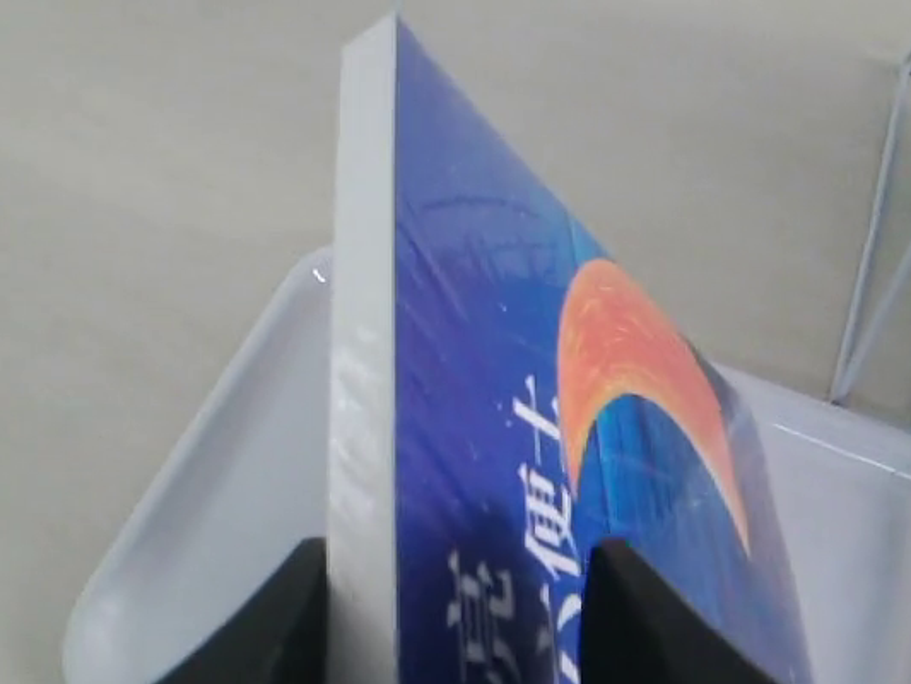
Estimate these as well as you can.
(1) gripper-frame offset to the blue book at pixel (527,414)?
Solution: Right by 0.4 in, up by 0.7 in, forward by 0.9 in
(2) I need the distance between the fingertips and the white tray at pixel (882,529).
Solution: 8.7 in
